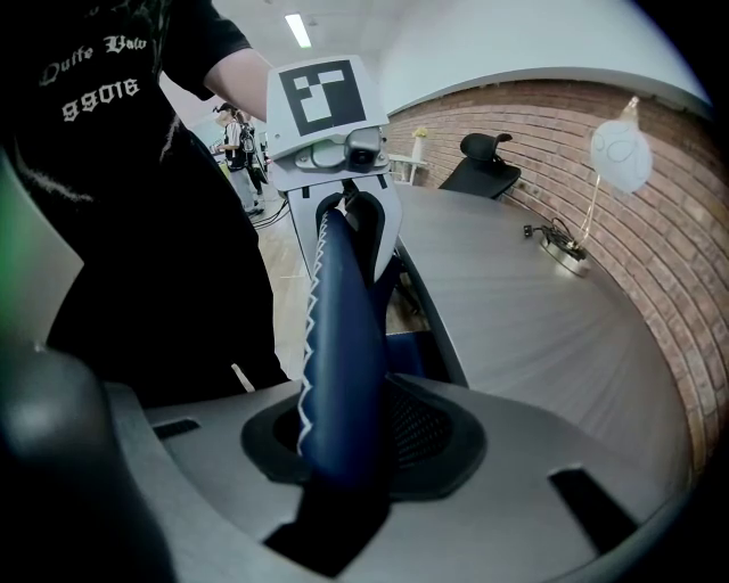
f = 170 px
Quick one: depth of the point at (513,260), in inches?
9.0 inches
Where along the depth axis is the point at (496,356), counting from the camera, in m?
0.117 metres
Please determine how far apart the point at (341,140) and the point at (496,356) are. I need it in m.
0.220 metres
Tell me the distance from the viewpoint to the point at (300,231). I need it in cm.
13.9 centimetres
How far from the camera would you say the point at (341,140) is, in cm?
11.3 centimetres
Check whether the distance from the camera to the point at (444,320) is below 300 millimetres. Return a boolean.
true
